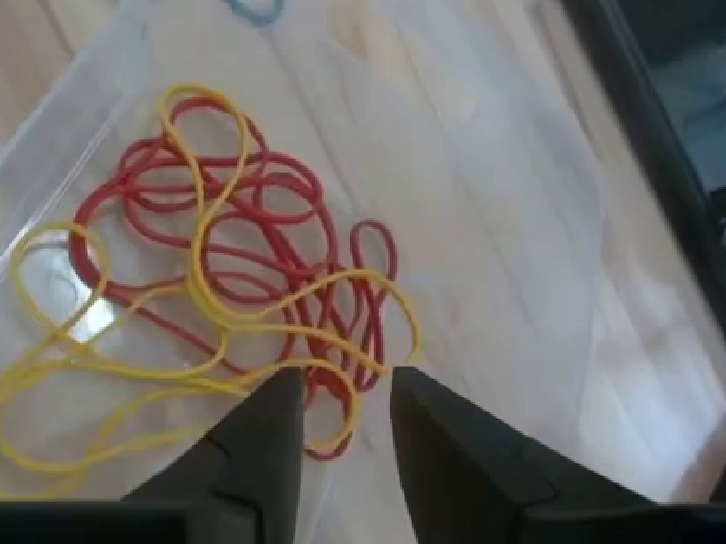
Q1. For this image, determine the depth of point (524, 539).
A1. about 5.9 centimeters

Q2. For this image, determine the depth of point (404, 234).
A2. about 24.2 centimeters

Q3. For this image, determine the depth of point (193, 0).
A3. about 20.8 centimeters

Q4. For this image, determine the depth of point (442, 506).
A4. about 8.1 centimeters

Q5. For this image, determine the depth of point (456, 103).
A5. about 28.9 centimeters

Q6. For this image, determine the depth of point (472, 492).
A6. about 7.1 centimeters

